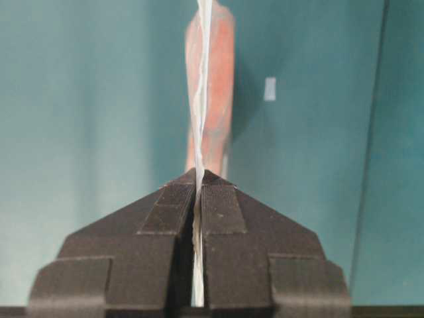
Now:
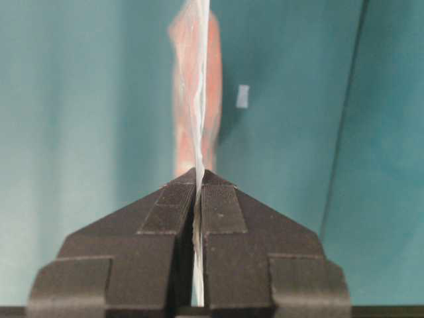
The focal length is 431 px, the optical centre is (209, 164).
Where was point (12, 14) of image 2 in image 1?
[18, 27]
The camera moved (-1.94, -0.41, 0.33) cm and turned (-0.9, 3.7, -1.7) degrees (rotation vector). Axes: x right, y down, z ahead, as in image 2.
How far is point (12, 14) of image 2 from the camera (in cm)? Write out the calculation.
Match in image 1: (18, 27)
Lens distortion: small
Corrected for the turn = (18, 27) rotated by (0.9, -3.7, 1.7) degrees = (-13, 9)
Parallax in x = -13 - 12 = -25 px
Pixels from centre = -13 - 209 = -222 px
Depth = (focal length * move right - pixels from centre * move ahead) / parallax = (431 * (-1.94) - (-222) * 0.33) / (-25) = (-836.14 - (-73.26)) / (-25) = -762.88 / (-25) = 30.5 cm
